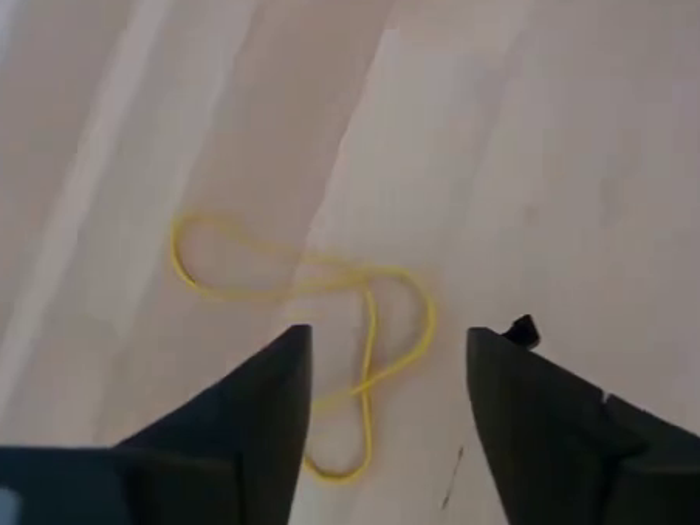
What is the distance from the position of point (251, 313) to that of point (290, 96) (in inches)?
3.13

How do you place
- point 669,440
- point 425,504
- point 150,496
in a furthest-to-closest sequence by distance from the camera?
point 425,504, point 669,440, point 150,496

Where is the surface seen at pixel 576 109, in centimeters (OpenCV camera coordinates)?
(7.8, -5.3, 17.5)

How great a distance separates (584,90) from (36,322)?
213 millimetres

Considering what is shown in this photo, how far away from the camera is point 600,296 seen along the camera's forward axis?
16.9cm

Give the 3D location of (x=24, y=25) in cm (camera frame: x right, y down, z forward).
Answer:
(-12.9, -9.4, 19.1)

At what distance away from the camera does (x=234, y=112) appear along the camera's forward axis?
183 mm

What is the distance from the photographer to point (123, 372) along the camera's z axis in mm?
176

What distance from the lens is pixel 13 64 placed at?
190 millimetres

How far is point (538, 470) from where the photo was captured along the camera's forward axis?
76mm

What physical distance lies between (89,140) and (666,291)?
211mm

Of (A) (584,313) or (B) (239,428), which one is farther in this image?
(A) (584,313)

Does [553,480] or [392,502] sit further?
[392,502]

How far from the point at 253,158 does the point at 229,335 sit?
2.51 inches

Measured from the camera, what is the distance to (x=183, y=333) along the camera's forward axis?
0.578ft

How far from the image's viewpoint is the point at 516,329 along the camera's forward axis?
169 mm

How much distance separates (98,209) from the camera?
0.599ft

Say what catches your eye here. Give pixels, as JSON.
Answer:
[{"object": "yellow band", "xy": [301, 290]}]
